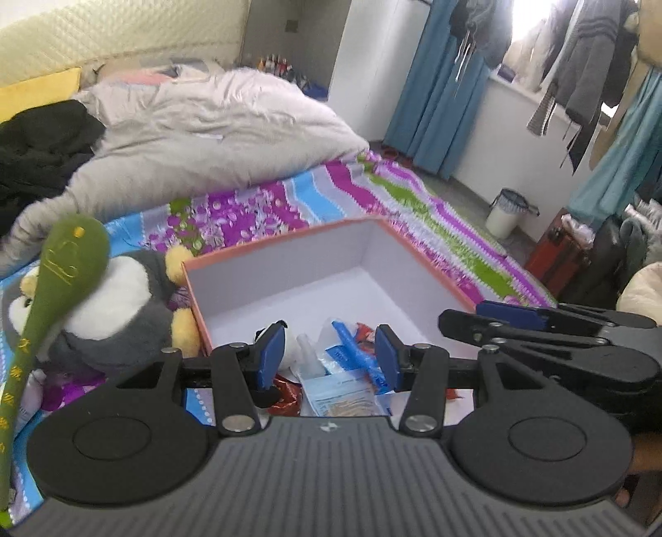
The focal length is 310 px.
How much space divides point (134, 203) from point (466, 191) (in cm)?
229.1

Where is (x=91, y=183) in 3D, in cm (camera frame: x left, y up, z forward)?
(43.6, 13.9, 42.7)

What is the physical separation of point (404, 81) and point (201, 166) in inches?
81.43

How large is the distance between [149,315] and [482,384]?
1.089 feet

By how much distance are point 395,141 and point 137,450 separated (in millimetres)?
2595

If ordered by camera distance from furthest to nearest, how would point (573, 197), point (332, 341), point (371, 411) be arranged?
point (573, 197) → point (332, 341) → point (371, 411)

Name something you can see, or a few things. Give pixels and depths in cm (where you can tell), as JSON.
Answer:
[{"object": "small panda plush", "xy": [290, 343]}, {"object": "pale sachet", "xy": [344, 396], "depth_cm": 33.9}, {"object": "clear bag", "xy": [308, 359]}, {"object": "red snack packet", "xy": [286, 392], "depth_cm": 33.3}, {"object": "long green plush", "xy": [54, 297]}, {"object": "grey penguin plush", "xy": [120, 305], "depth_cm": 29.2}]

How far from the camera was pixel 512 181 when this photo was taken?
1.898 meters

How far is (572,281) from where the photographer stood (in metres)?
1.272

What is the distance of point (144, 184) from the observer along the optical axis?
48.4cm

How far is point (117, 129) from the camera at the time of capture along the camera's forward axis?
623 mm

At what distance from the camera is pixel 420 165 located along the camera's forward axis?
7.318 feet

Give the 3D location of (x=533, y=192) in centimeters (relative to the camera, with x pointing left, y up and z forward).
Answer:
(-142.1, 46.9, 179.4)

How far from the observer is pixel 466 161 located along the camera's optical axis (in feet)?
6.996

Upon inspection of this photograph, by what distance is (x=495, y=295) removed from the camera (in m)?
0.576

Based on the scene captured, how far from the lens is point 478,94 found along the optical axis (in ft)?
5.737

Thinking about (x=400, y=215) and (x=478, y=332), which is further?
(x=400, y=215)

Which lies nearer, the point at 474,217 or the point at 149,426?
the point at 149,426
